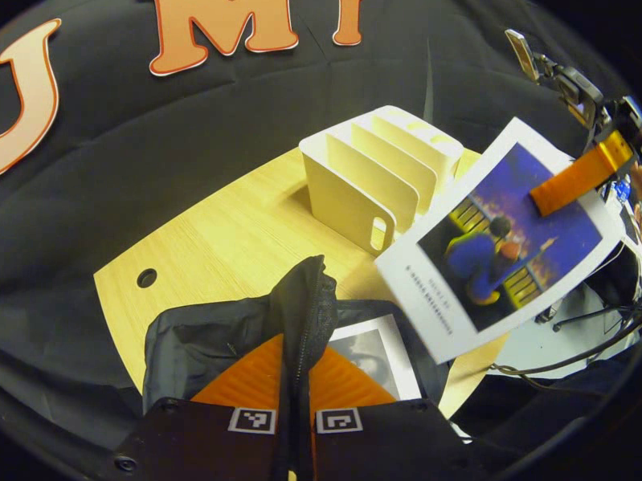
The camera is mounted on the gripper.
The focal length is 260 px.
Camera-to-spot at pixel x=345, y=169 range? 51.5 cm from the camera.
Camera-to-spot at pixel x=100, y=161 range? 34.1 cm from the camera.
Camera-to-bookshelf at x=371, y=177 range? 47.8 cm from the camera.
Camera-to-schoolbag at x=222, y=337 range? 31.6 cm from the camera.
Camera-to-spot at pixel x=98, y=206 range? 39.6 cm from the camera.
